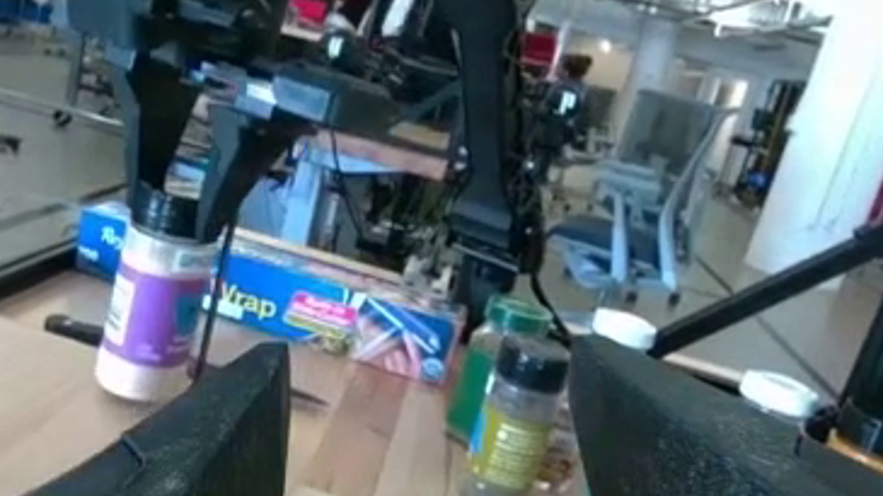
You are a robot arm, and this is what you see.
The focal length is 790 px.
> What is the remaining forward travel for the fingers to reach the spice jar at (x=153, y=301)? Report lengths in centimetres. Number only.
25.4
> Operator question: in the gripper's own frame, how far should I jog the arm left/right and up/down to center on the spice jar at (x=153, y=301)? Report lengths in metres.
left: 0.108 / down: 0.105
